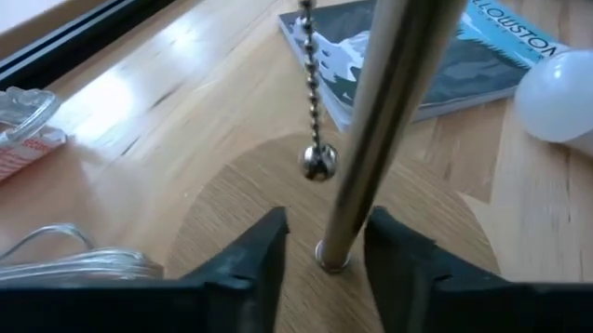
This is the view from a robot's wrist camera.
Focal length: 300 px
Along the optical axis, the spot at [539, 110] is offset behind the lamp rod at [372, 129] by 4.8 inches.
The spot at [285, 122] has a depth from the camera of 8.5 inches.
From the viewpoint of this photo, the spot at [69, 53] is 9.3 inches away.
Comparing the spot at [108, 225] with the spot at [362, 92], the object at greater depth is the spot at [108, 225].
Measured in 3D, the distance from the spot at [108, 225] to the lamp rod at [372, 129] is 6.5 inches.
distance from the spot at [362, 92] to the spot at [285, 122] is roughly 6.2 inches
The spot at [365, 39] and the spot at [69, 53] sit about 9.5 inches from each other.
